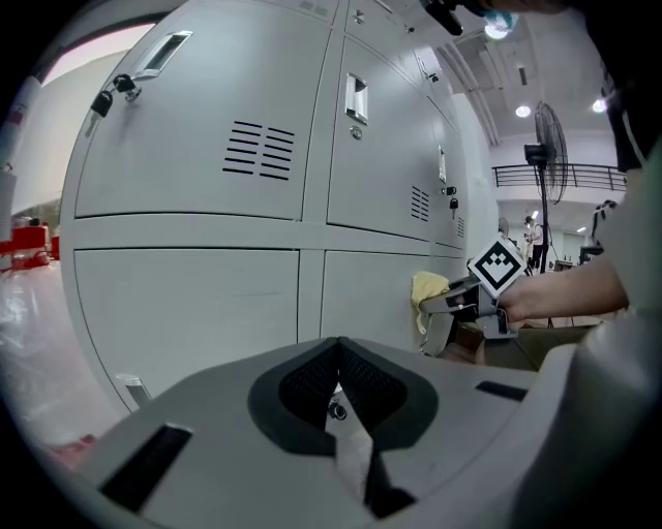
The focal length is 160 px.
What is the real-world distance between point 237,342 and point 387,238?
0.813 ft

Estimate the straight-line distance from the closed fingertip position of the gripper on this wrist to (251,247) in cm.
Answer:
11.6

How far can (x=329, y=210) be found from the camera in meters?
0.182

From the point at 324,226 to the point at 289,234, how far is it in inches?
1.70

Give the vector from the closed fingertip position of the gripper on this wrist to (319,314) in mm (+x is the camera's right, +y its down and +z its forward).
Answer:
(-26, 13, 82)

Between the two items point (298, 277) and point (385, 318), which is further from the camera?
point (385, 318)

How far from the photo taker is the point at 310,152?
0.159m

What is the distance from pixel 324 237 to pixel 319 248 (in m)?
0.015

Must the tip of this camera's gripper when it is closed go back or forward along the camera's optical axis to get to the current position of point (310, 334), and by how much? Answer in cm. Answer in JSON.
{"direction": "forward", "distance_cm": 8.0}

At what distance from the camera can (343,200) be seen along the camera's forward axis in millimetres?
190

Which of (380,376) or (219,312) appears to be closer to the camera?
(380,376)

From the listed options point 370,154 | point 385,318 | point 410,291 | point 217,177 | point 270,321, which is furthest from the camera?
point 410,291

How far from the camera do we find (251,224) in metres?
0.140

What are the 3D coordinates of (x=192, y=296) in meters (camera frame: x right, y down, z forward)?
(-0.134, 0.032, 0.118)

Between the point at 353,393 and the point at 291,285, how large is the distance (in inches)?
4.73

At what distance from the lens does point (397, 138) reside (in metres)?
0.230

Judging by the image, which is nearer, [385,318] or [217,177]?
[217,177]

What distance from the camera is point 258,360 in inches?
2.84

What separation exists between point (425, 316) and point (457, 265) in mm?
241

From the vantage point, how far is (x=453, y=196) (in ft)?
1.248

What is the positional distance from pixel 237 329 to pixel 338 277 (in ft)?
0.438

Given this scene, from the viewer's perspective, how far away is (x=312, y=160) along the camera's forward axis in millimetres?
162

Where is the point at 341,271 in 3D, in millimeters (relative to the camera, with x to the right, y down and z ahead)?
(11, 11, 201)

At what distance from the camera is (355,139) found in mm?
186

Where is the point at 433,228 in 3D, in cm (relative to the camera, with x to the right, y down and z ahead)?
(23.3, -7.8, 32.2)

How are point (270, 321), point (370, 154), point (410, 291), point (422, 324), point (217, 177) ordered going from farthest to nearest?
point (422, 324), point (410, 291), point (370, 154), point (270, 321), point (217, 177)

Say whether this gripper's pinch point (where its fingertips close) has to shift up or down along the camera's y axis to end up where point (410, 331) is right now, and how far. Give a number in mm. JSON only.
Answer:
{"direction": "down", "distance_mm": 107}
